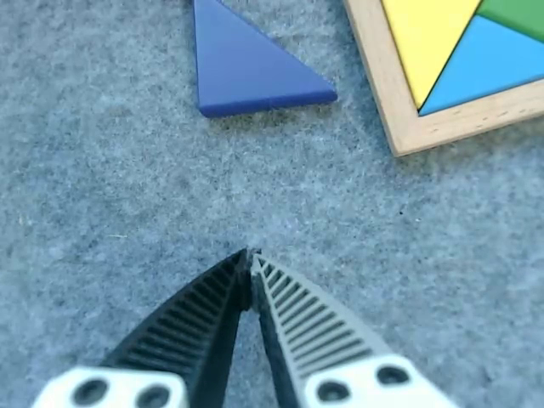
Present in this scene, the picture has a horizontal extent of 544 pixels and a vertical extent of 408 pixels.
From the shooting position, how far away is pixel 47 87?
0.153 metres

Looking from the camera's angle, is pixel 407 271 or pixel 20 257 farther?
pixel 20 257

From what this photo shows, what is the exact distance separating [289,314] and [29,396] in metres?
0.118

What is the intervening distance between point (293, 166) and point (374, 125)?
30mm

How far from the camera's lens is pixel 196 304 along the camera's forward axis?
4.03 inches

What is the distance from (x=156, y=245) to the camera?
0.141 meters

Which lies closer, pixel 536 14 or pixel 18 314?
pixel 536 14

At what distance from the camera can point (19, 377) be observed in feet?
0.485

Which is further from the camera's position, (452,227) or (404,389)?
(452,227)

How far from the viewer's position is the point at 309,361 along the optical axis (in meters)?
0.083

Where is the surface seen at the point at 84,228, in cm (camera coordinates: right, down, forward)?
(-7.2, 1.0, 14.7)

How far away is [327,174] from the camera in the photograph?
0.131m

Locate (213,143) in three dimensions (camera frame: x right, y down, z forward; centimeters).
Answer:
(-2.2, -2.2, 14.0)

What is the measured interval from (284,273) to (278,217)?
0.084ft

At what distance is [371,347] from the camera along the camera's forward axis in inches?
3.32

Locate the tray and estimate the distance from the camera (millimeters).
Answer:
[399, 102], 118 millimeters

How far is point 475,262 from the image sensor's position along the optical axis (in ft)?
0.400

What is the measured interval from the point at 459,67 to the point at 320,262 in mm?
73

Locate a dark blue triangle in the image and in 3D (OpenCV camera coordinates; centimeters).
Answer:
(242, 69), at (-1.0, -4.5, 12.9)
